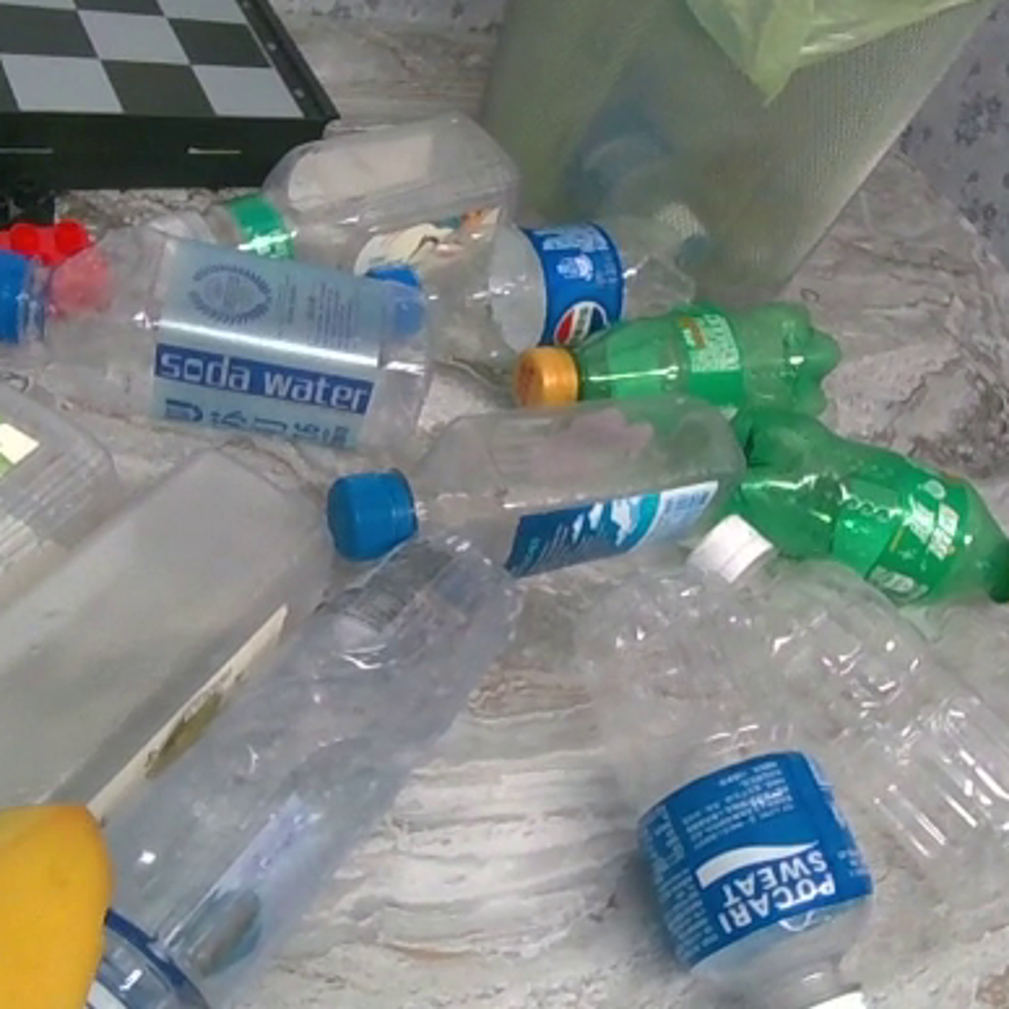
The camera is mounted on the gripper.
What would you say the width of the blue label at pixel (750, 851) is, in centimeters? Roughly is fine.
6 cm.
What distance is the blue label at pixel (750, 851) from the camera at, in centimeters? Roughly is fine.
29 cm.
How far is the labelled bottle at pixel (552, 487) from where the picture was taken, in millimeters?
365 mm.
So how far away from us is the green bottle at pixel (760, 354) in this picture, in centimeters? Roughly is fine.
46 cm.
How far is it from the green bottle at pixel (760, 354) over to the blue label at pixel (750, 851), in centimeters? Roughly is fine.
24 cm.
